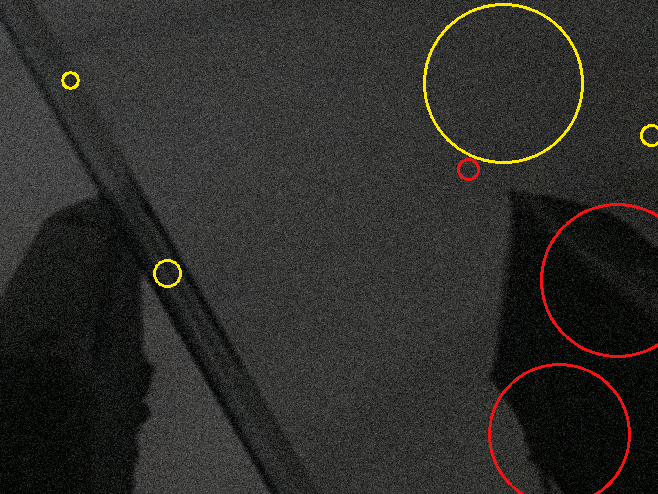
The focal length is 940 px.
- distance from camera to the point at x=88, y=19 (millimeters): 126
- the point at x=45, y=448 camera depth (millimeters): 70
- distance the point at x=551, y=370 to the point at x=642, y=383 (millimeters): 17
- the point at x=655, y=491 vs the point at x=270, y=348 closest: point at x=655, y=491
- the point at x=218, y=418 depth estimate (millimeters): 141
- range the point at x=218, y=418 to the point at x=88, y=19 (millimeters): 61
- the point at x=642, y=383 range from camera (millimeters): 80
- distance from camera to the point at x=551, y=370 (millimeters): 97
